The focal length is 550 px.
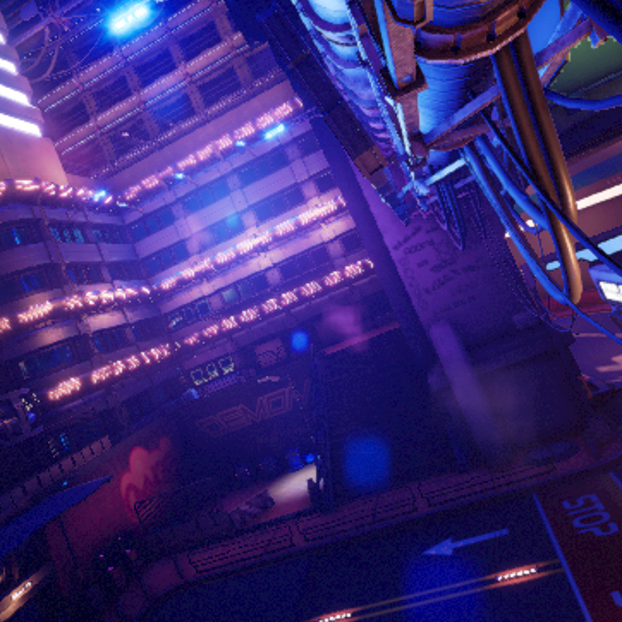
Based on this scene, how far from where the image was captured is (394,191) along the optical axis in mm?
11092

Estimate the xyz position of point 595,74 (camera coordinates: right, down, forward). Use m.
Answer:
(11.22, -9.52, 22.45)

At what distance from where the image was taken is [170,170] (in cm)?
4019

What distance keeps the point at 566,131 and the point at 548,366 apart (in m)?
10.8

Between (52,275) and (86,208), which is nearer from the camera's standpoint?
(52,275)

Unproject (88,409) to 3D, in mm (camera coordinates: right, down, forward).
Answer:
(-12641, 5481, 30387)

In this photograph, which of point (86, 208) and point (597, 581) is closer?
point (597, 581)

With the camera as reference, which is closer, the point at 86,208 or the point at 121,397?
the point at 121,397

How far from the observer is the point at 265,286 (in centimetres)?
4100

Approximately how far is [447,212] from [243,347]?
27.4 metres

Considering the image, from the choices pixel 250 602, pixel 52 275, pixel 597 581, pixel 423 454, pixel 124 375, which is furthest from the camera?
pixel 124 375

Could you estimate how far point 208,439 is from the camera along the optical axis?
37584mm

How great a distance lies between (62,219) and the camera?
3445 centimetres

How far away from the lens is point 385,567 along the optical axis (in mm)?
19838

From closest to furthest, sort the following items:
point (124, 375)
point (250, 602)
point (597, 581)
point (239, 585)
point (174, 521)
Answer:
point (597, 581) → point (250, 602) → point (239, 585) → point (174, 521) → point (124, 375)

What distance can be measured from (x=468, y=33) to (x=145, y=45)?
50.6 meters

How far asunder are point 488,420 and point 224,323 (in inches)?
870

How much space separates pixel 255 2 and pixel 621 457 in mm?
25942

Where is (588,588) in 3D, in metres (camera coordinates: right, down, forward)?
(6.87, 6.90, 15.15)

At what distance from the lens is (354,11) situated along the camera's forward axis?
7.70 meters

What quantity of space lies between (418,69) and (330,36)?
5705mm

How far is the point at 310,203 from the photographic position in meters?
38.8

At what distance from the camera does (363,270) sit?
38356 mm
